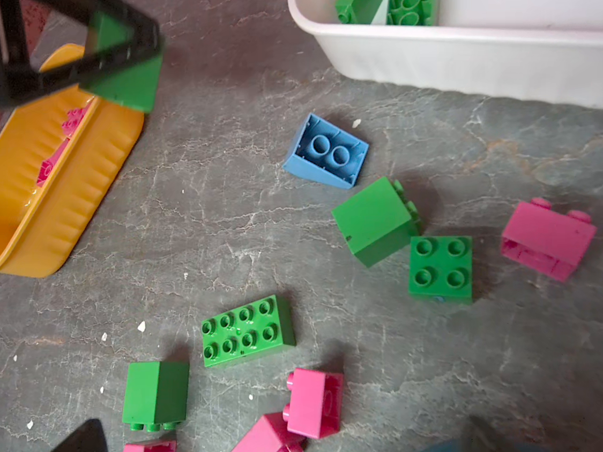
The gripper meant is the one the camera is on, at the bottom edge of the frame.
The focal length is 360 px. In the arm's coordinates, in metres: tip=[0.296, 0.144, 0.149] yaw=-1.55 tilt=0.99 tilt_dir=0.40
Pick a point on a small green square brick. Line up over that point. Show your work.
Small green square brick: pixel (441, 255)
Spot straight below the gripper: (391, 422)
Error right in the picture ≈ 0.043 m
Error up in the picture ≈ 0.078 m
Picture right, in the arm's axes = (cos(yaw), sin(yaw)) = (cos(-1.55), sin(-1.55)) = (0.021, -1.000)
Picture up, in the arm's axes = (-sin(yaw), cos(yaw)) = (1.000, 0.021)
Move = error right × picture right + error up × picture up = 0.043 × (0.021, -1.000) + 0.078 × (1.000, 0.021) = (0.079, -0.041) m
Target = tip + move = (0.296, 0.144) + (0.079, -0.041) = (0.375, 0.103) m
Distance to move = √(0.079² + (-0.041)²) = 0.089 m
Lined up before moving (within 0.02 m)? 0.089 ≥ 0.02, so no
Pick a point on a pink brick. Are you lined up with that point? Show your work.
Pink brick: pixel (316, 400)
Spot straight below the gripper: (391, 422)
Error right in the picture ≈ -0.032 m
Error up in the picture ≈ 0.011 m
Picture right, in the arm's axes = (cos(yaw), sin(yaw)) = (cos(-1.55), sin(-1.55)) = (0.021, -1.000)
Picture up, in the arm's axes = (-sin(yaw), cos(yaw)) = (1.000, 0.021)
Move = error right × picture right + error up × picture up = -0.032 × (0.021, -1.000) + 0.011 × (1.000, 0.021) = (0.010, 0.032) m
Target = tip + move = (0.296, 0.144) + (0.010, 0.032) = (0.306, 0.176) m
Distance to move = √(0.010² + 0.032²) = 0.034 m
Lined up (within 0.02 m)? 0.034 ≥ 0.02, so no
